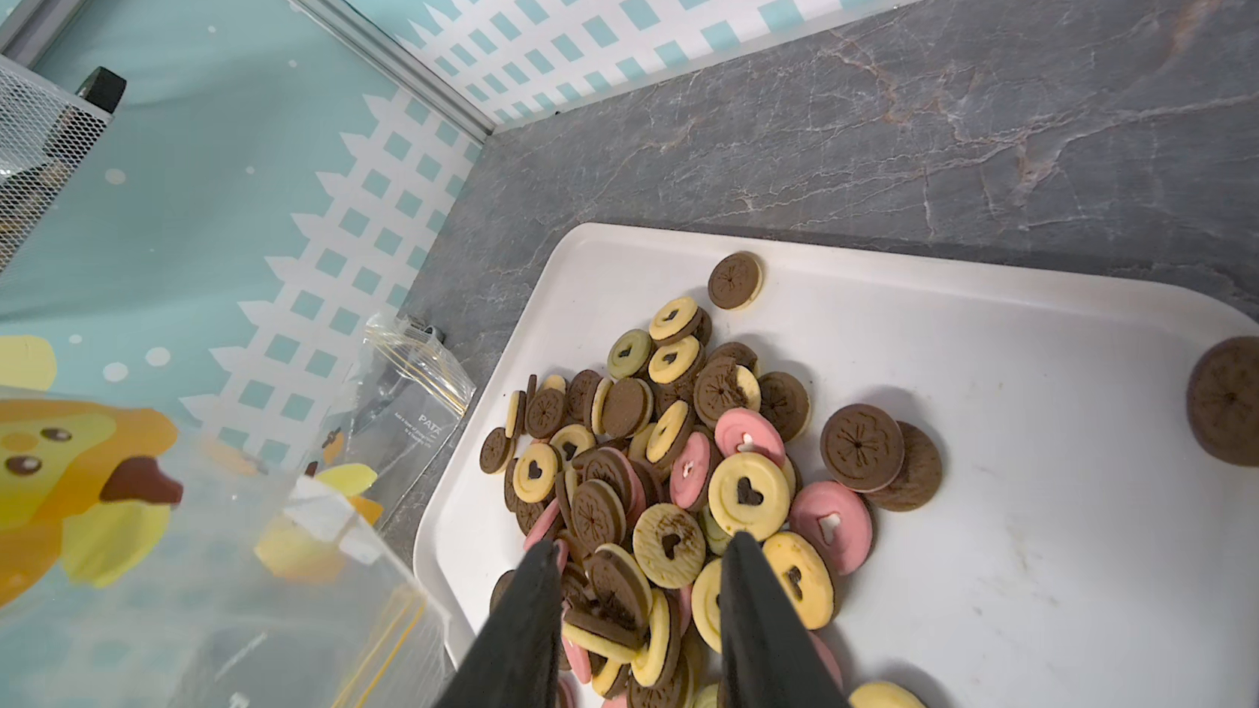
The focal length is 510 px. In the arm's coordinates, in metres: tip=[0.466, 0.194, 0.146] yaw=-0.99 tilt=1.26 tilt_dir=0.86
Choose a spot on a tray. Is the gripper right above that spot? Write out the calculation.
Tray: pixel (1069, 599)
Going straight down, the gripper lands at: (884, 654)
Error right in the image ≈ 0.057 m
Error up in the image ≈ 0.008 m
Image right, in the arm's axes = (cos(yaw), sin(yaw)) = (cos(-0.99), sin(-0.99)) = (0.549, -0.836)
Image up, in the arm's axes = (-sin(yaw), cos(yaw)) = (0.836, 0.549)
Move = error right × image right + error up × image up = 0.057 × (0.549, -0.836) + 0.008 × (0.836, 0.549) = (0.038, -0.043) m
Target = tip + move = (0.466, 0.194) + (0.038, -0.043) = (0.504, 0.151) m
Length of the move = √(0.038² + (-0.043)²) = 0.057 m
Lined up (within 0.02 m)? 0.057 ≥ 0.02, so no
